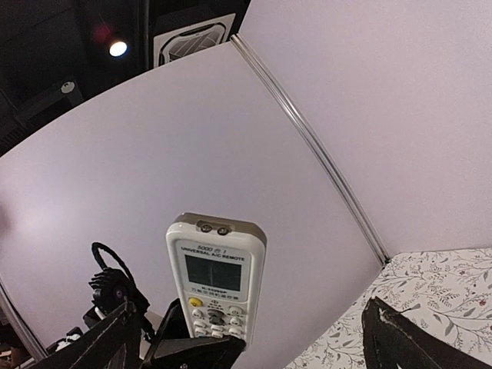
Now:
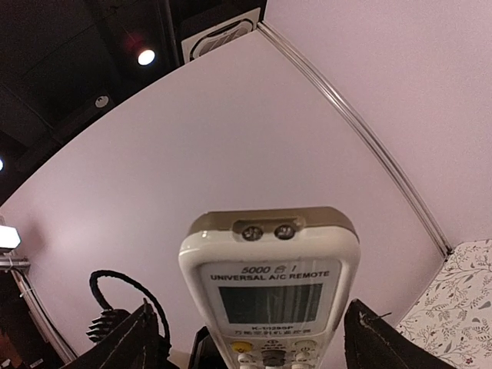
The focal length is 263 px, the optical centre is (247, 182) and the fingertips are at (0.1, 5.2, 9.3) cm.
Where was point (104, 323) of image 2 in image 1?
[105, 276]
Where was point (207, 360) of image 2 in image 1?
[174, 321]
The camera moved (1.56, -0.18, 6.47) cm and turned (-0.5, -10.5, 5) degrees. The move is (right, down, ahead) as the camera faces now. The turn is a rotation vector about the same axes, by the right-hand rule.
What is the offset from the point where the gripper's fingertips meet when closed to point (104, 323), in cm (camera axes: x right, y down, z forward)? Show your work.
Same point in image 1: (105, 276)
Lens distortion: large, but it has little effect on this depth
Corrected for the turn = (105, 276) rotated by (0.5, 10.5, -5) degrees = (170, 276)
Disparity in x = 170 − 104 = 66 px
Pixels from centre = 170 − 247 = -77 px
Depth = (focal length × move right − pixels from centre × move ahead) / disparity = (263 × 1.56 − (-77) × 6.47) / 66 = (410.28 − (-498.19)) / 66 = 908.47 / 66 = 13.8 cm
Right of the camera ≈ -9.3 cm
Down from the camera ≈ 9.2 cm
From the fingertips = (right, down, depth) − fingertips = (-9.3, 9.2, 13.8) − (0.1, 5.2, 9.3) = (-9.4, 4.0, 4.5) cm
If I closed now, would that point be between the fingertips? no
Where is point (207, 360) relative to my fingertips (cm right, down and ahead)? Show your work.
Same point in image 1: (174, 321)
Lens distortion: too large to triangulate
Estimated depth ≈ 15.8 cm
Right of the camera ≈ -2.8 cm
Down from the camera ≈ 12.8 cm
From the fingertips = (right, down, depth) − fingertips = (-2.8, 12.8, 15.8) − (0.1, 5.2, 9.3) = (-2.9, 7.6, 6.5) cm
If I closed now, would that point be between the fingertips? no
